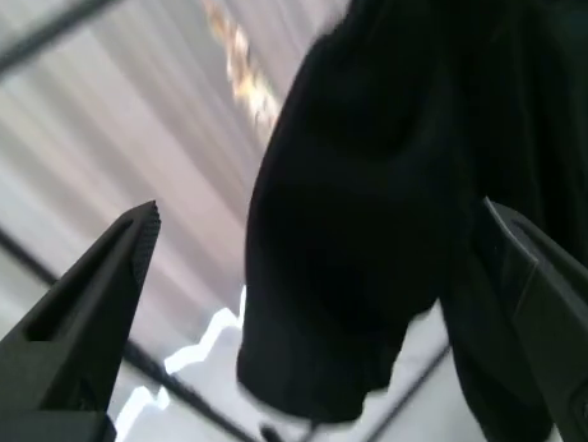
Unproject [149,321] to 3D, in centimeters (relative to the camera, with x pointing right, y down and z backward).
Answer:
(-47.6, 33.2, -134.3)

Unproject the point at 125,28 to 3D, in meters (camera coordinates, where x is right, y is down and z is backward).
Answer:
(-0.420, -0.480, -1.016)

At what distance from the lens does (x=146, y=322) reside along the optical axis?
1338 millimetres

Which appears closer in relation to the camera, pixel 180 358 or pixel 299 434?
pixel 299 434

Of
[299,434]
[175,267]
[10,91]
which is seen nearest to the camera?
[10,91]

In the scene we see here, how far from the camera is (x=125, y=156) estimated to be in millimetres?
1132

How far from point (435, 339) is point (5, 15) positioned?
1.320 m

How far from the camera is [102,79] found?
1.034 meters

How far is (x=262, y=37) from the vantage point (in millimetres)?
1271

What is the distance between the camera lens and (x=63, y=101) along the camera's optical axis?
99.7 cm

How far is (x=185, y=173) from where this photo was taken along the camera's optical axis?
1260 mm

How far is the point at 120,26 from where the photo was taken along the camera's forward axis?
1005mm

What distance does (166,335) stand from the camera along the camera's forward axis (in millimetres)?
1399

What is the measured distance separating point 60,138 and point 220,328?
0.856 m

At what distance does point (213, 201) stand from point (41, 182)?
0.501 m

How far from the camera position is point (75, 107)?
1.019m

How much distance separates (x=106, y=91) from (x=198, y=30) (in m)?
0.306

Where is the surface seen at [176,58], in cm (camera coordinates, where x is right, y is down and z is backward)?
(-32.3, -44.7, -112.7)

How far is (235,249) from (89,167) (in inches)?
22.12

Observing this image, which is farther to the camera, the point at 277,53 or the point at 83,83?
the point at 277,53

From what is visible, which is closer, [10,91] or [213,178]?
[10,91]

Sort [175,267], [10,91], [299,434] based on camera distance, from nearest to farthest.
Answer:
[10,91] → [299,434] → [175,267]

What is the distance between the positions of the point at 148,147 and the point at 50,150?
250mm
